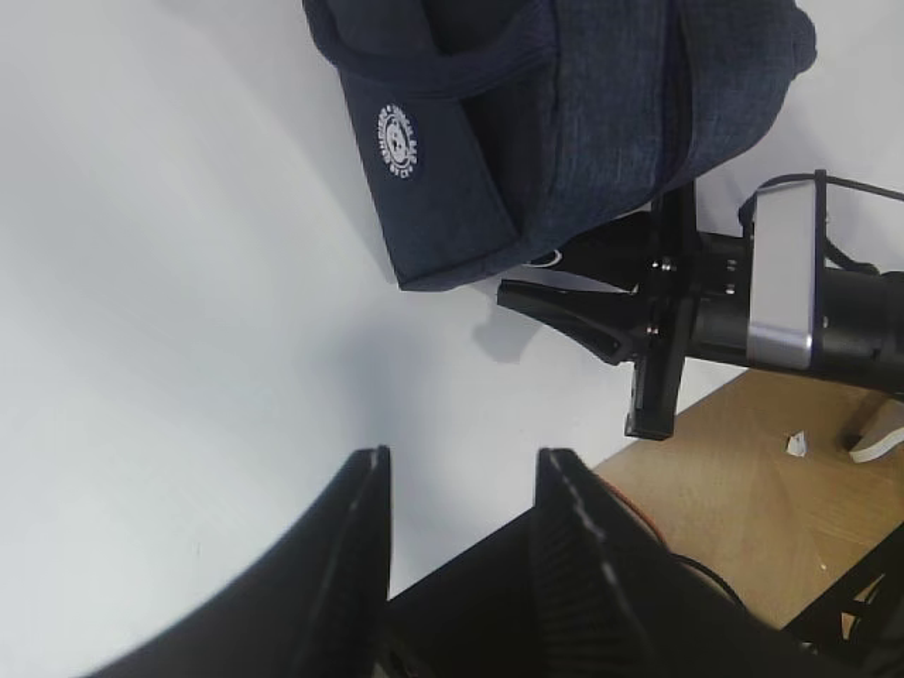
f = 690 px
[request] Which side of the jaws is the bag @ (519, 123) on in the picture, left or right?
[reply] right
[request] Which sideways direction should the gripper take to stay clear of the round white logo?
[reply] right
